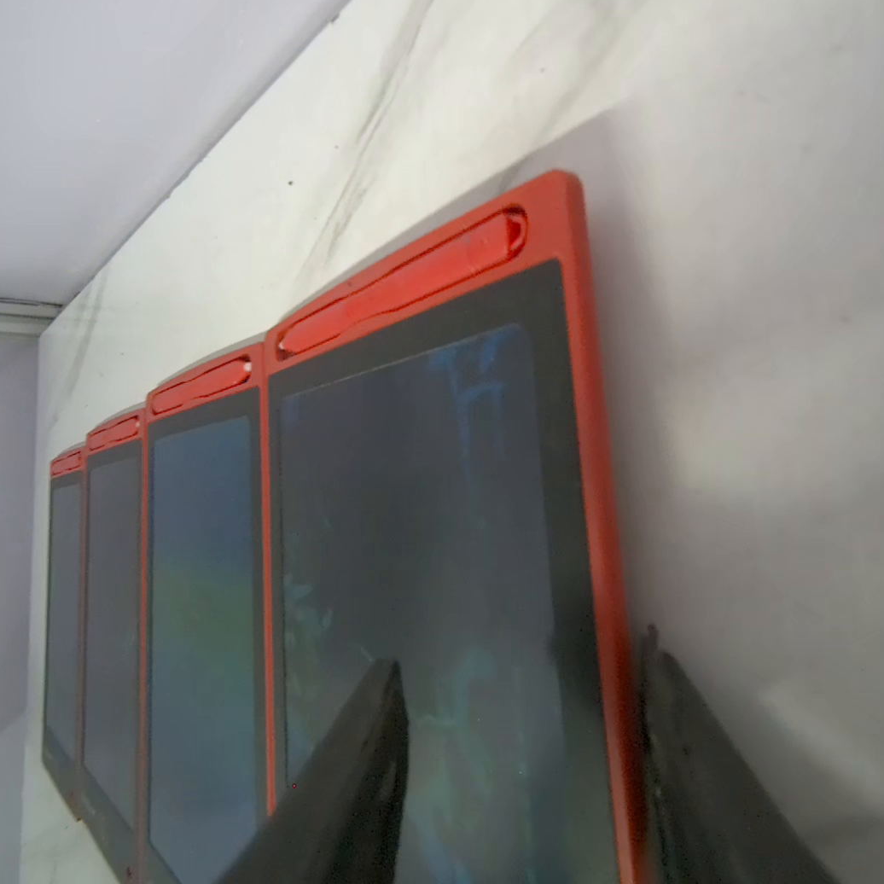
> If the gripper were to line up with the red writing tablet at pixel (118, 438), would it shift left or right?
Confirmed: left.
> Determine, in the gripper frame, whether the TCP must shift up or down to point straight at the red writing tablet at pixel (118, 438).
Move down.
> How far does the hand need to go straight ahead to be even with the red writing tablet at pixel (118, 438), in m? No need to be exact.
0.22 m or so.
